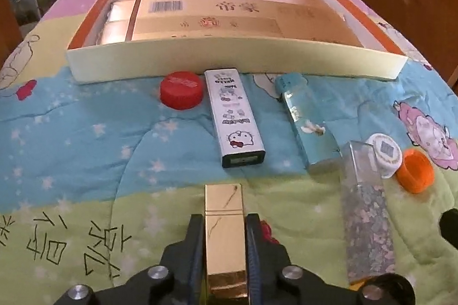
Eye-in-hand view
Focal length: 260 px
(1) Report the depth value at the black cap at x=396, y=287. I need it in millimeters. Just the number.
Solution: 92
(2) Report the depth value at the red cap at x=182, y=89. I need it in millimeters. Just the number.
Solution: 169
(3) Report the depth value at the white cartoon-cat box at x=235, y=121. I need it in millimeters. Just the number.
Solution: 157
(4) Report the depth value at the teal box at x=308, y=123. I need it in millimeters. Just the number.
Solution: 162
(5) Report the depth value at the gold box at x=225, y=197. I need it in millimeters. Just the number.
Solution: 120
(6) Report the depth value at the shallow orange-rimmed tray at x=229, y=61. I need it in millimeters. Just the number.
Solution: 188
